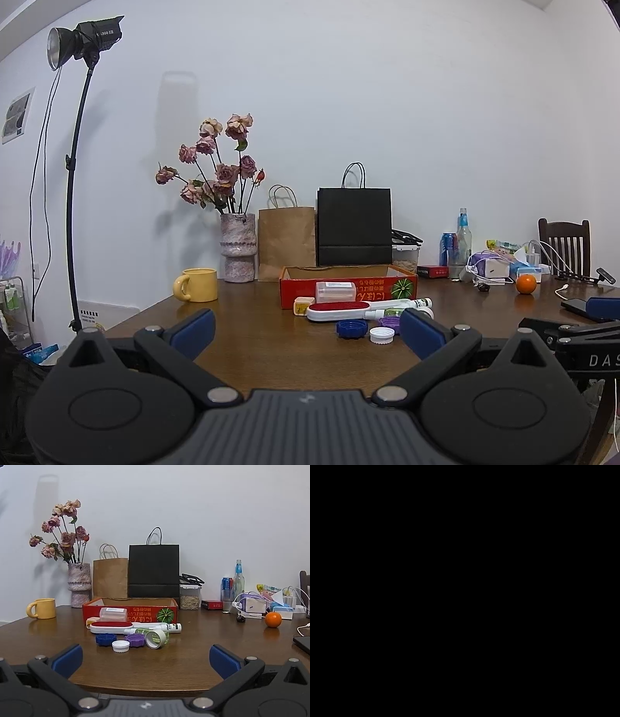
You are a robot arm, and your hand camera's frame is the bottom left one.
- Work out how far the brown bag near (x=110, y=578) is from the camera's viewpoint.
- 101.6 centimeters
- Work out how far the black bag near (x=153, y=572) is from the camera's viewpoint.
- 95.7 centimeters
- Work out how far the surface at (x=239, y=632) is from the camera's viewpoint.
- 57.1 centimeters
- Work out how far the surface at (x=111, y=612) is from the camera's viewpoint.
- 59.5 centimeters
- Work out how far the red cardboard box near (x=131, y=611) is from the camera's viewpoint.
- 64.0 centimeters
